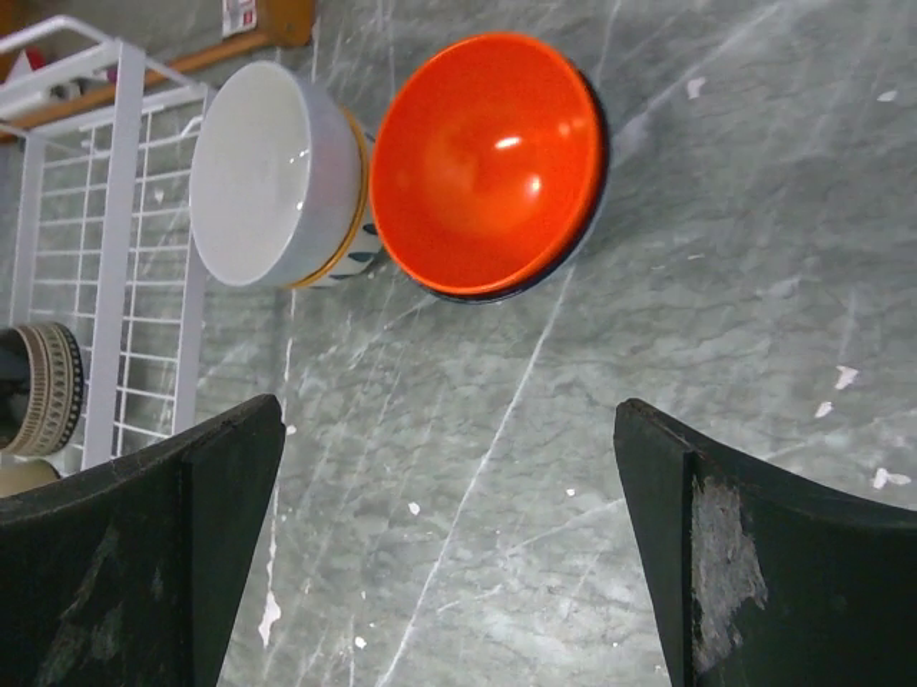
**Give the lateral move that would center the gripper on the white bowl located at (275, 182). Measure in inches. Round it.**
It comes to 4 in to the left.

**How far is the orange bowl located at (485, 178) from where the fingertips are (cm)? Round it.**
16 cm in a straight line.

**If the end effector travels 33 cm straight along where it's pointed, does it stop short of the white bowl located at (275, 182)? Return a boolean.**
False

